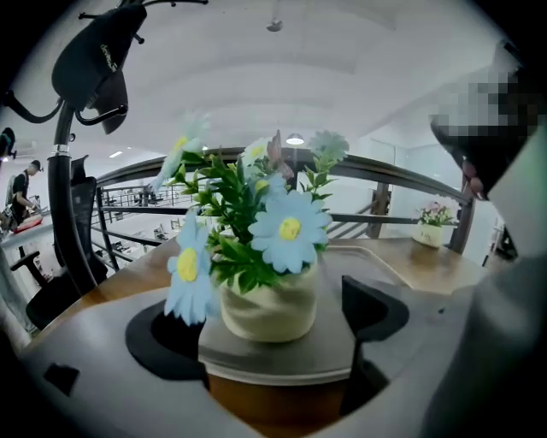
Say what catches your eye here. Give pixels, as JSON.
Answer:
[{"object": "cream pot", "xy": [268, 307]}]

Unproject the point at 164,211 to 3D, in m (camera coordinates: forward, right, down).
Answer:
(0.492, -0.516, -0.033)

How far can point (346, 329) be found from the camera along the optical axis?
101mm

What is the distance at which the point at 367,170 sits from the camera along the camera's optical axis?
16.05 inches

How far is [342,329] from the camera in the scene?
0.332 ft

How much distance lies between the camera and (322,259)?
0.241m

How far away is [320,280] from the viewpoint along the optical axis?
0.183 metres

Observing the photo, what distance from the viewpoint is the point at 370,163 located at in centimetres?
40.1

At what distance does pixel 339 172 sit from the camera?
1.382ft

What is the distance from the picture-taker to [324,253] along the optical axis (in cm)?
26.3
